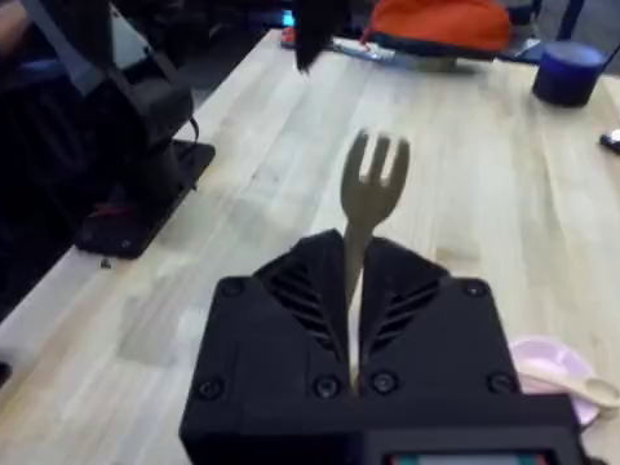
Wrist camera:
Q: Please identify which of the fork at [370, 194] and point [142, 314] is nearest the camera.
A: The fork at [370, 194].
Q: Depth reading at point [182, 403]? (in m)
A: Approx. 0.365 m.
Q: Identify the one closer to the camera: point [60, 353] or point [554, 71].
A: Point [60, 353].
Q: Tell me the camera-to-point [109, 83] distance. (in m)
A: Approx. 0.423 m.
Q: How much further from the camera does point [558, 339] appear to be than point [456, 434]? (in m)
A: Approx. 0.304 m.
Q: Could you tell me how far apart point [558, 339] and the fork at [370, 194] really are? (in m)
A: Approx. 0.309 m.
